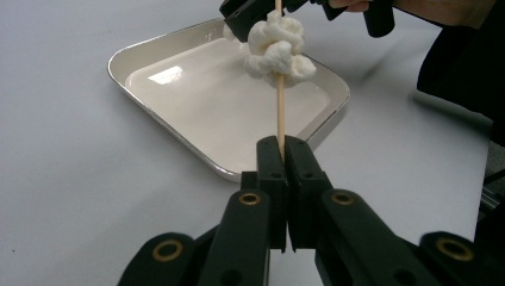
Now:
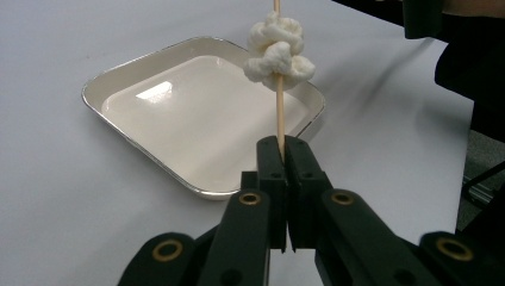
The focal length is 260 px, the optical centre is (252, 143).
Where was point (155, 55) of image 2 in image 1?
[179, 33]
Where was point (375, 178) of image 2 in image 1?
[396, 171]
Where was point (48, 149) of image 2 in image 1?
[72, 121]
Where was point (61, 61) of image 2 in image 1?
[83, 34]
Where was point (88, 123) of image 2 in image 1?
[112, 97]
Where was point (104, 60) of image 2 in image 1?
[126, 35]
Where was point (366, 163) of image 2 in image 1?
[386, 156]
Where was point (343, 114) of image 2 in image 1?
[364, 106]
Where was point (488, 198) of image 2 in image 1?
[494, 203]
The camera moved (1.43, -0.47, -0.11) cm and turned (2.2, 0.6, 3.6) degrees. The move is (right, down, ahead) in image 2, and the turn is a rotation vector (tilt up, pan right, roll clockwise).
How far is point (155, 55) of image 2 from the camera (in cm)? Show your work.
In image 1: (179, 33)
Lens distortion: small
With the camera's turn undone = (179, 33) rotated by (-2.2, -0.6, -3.6) degrees = (171, 49)
Parallax in x = 171 − 155 = 16 px
Pixels from centre = 171 − 252 = -81 px
Depth = (focal length × move right − pixels from centre × move ahead) ÷ parallax = (260 × 1.43 − (-81) × (-0.11)) ÷ 16 = (371.8 − 8.91) ÷ 16 = 362.89 ÷ 16 = 22.7 cm
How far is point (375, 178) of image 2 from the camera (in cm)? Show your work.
In image 1: (396, 171)
Lens distortion: small
With the camera's turn undone = (396, 171) rotated by (-2.2, -0.6, -3.6) degrees = (395, 172)
Parallax in x = 395 − 375 = 20 px
Pixels from centre = 395 − 252 = 143 px
Depth = (focal length × move right − pixels from centre × move ahead) ÷ parallax = (260 × 1.43 − 143 × (-0.11)) ÷ 20 = (371.8 − (-15.73)) ÷ 20 = 387.53 ÷ 20 = 19.4 cm
